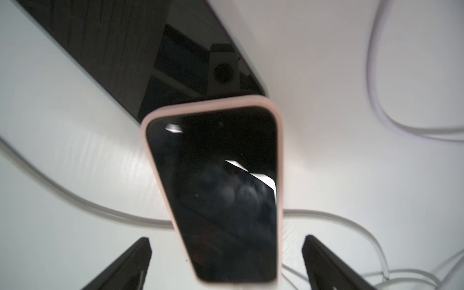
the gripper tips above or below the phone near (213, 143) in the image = below
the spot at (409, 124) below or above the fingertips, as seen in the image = above
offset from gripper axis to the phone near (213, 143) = left 0.9 centimetres and up 4.8 centimetres
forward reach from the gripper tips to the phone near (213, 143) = 2.2 centimetres
